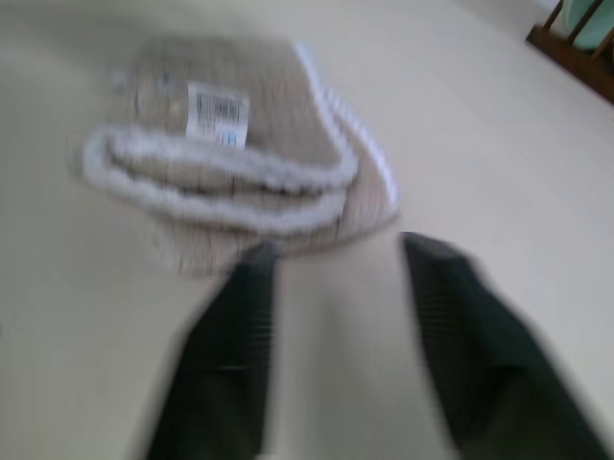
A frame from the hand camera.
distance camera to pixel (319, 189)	18.3 cm
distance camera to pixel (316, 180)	18.2 cm
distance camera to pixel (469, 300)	6.9 cm
